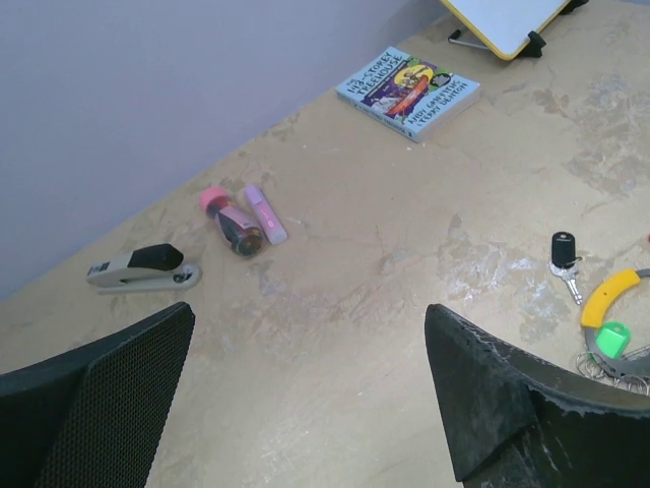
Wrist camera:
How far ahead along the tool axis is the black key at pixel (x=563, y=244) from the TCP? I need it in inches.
8 in
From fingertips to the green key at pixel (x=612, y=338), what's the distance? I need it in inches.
13 in
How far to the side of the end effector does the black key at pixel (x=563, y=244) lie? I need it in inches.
Right by 10 in
